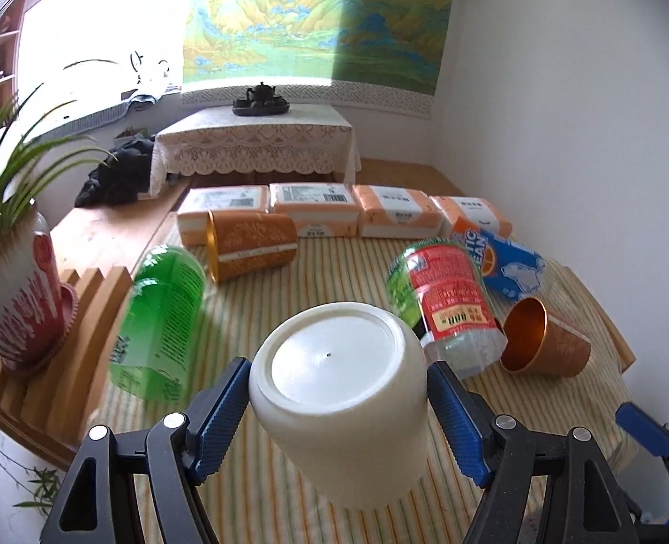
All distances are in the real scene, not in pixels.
| line length the point at (445, 139) to the point at (294, 72) | 98.1 centimeters |
| the white cup @ (342, 398) depth value | 8.3 centimeters |
| depth of the point at (294, 72) | 131.3 centimeters |
| camera proximity the point at (445, 139) vs the point at (198, 83) | The point at (198, 83) |
| further back: the point at (324, 273) or the point at (424, 290) | The point at (324, 273) |
